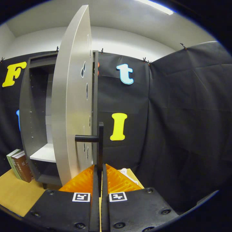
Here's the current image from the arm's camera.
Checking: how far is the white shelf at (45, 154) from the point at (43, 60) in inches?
Roughly 24 inches
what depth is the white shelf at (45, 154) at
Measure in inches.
Roughly 18 inches
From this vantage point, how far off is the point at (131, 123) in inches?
Roughly 42 inches
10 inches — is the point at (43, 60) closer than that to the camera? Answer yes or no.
No
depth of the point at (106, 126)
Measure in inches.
Roughly 39 inches
